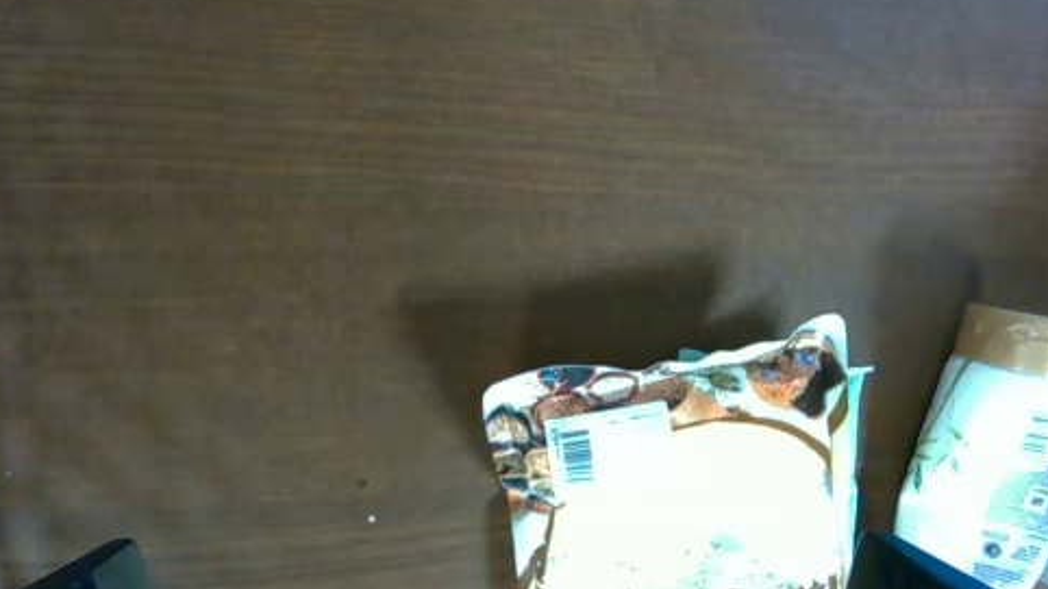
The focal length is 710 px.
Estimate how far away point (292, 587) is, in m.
0.30
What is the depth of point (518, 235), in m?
0.31
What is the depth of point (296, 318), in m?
0.29
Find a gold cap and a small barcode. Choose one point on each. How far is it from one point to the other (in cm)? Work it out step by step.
Gold cap: at (1031, 344), depth ~ 30.3 cm
Small barcode: at (577, 453), depth ~ 28.0 cm
Offset across the image ~ 20.4 cm
Depth offset = 30.3 - 28.0 = 2.3 cm
Total distance = sqrt(offset across the image**2 + depth offset**2) = sqrt(20.4**2 + 2.3**2) = 20.5 cm
